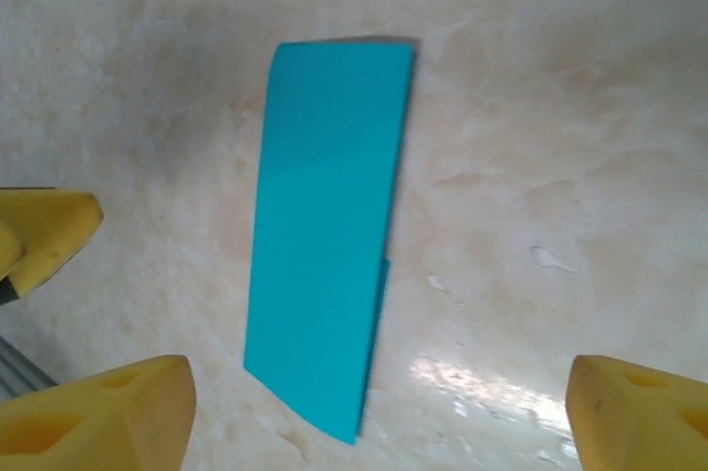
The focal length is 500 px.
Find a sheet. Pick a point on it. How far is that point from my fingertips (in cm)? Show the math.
Where the fingertips would meet: pixel (382, 381), depth ≈ 9.3 cm
Sheet: pixel (329, 239), depth ≈ 25.9 cm
Forward = object depth - fingertip depth = 25.9 - 9.3 = 16.6 cm
Right of the fingertips ≈ -2.6 cm
Down from the fingertips ≈ -1.1 cm
Distance = √(forward² + right² + down²) = √(16.6² + (-2.6)² + (-1.1)²) = 16.8 cm
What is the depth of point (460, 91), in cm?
21.2
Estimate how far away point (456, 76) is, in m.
0.212
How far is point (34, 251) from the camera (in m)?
0.249
